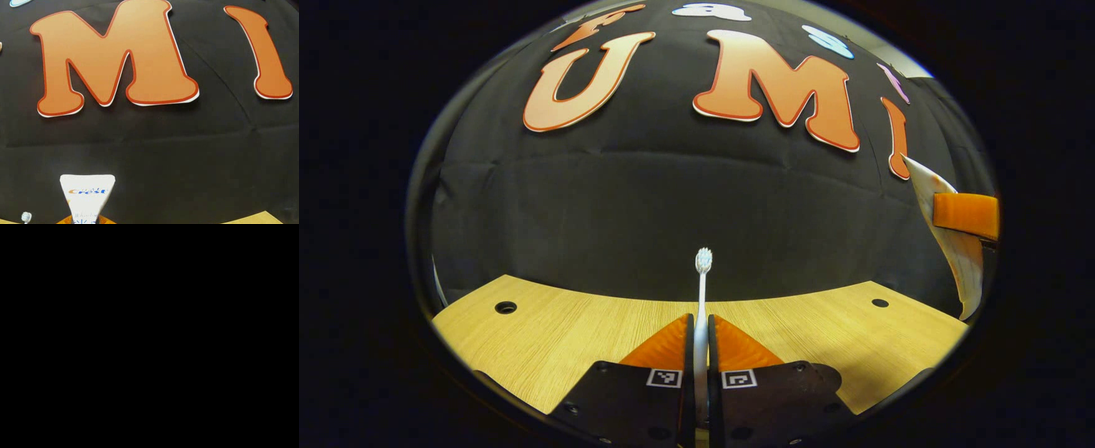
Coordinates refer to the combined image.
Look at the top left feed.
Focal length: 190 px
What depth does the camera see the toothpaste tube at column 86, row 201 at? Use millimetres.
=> 128 mm
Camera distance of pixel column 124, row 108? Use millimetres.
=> 355 mm
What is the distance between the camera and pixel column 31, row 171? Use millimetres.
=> 356 mm
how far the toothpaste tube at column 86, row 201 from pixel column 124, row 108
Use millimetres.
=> 245 mm
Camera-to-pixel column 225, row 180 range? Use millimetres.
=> 357 mm
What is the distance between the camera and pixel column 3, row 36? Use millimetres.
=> 371 mm
